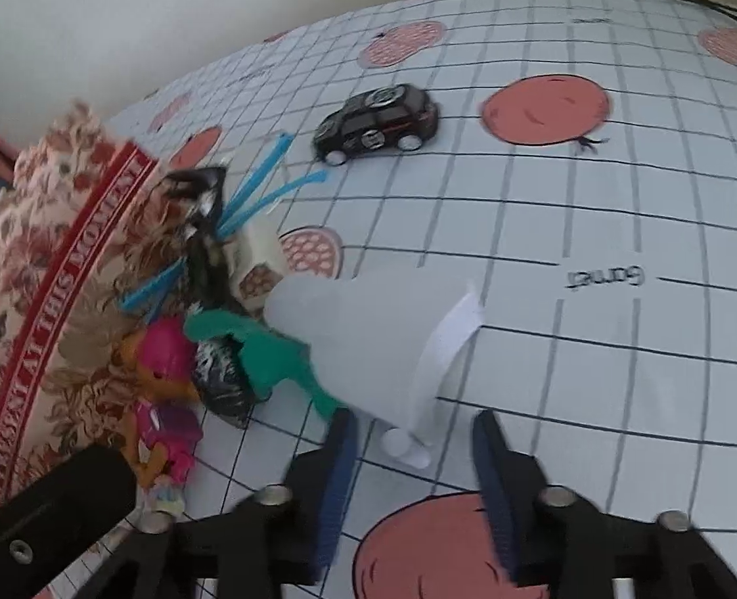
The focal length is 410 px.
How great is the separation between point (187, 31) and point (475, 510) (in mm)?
655

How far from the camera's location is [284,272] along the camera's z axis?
0.184 meters

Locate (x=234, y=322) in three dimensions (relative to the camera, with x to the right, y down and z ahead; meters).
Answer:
(-0.047, 0.008, 0.134)

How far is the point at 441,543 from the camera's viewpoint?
0.116 m

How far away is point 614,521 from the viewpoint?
0.063 m

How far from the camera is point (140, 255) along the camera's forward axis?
17.6 cm

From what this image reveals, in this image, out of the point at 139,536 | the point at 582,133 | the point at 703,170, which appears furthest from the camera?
the point at 582,133

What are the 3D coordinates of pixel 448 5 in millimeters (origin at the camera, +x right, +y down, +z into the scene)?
(62, -257, 278)

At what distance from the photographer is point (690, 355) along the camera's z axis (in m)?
0.106

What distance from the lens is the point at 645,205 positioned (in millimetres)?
136

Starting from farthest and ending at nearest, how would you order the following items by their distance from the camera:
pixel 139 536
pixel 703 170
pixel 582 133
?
pixel 582 133
pixel 703 170
pixel 139 536

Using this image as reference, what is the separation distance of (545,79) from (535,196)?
93 mm

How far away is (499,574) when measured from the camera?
0.339 feet

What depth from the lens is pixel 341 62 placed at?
0.948ft

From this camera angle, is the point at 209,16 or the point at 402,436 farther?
the point at 209,16

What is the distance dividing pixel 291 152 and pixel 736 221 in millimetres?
253

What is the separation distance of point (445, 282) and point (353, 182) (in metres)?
0.098

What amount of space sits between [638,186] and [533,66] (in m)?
0.112

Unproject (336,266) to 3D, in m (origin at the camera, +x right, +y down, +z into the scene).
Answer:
(-0.015, -0.015, 0.188)

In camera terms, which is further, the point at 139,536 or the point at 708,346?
the point at 708,346

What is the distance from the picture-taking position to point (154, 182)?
0.172 metres

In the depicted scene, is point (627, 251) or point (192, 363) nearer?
point (627, 251)

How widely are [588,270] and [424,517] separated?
10.9 cm
